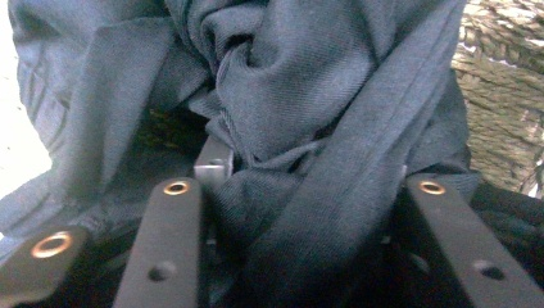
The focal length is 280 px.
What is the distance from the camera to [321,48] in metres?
0.070

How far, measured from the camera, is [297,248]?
0.073 meters

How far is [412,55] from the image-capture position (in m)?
0.069

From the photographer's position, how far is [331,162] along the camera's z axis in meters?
0.072

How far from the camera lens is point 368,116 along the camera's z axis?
0.231ft

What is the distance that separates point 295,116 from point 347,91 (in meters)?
0.015

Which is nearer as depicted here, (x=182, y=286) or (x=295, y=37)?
(x=182, y=286)

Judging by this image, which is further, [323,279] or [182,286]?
[323,279]

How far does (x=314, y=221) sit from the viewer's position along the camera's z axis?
72 mm

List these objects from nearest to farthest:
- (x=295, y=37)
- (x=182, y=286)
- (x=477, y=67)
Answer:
(x=182, y=286) < (x=295, y=37) < (x=477, y=67)

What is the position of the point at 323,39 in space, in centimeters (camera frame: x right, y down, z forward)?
(1.3, -2.9, 7.0)

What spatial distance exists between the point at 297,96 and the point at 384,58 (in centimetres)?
2.5

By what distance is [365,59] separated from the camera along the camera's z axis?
7.2cm

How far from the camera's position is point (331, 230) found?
0.236ft

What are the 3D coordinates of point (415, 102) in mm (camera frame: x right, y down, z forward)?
(36, -13, 70)

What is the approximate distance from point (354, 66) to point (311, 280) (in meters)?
0.058

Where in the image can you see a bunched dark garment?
(302,96)
